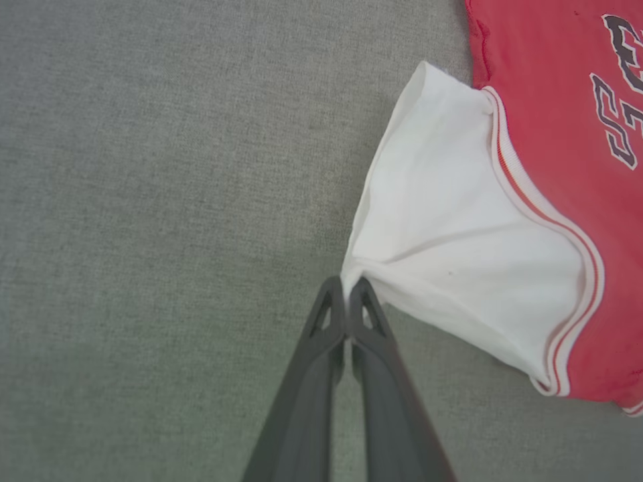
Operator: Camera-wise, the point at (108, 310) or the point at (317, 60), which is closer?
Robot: point at (108, 310)
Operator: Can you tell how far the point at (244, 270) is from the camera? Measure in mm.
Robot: 148
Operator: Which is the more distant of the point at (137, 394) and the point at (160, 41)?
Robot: point at (160, 41)
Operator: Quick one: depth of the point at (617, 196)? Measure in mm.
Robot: 161
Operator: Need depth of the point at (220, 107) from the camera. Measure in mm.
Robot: 160
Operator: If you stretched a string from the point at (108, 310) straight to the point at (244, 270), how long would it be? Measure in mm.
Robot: 57
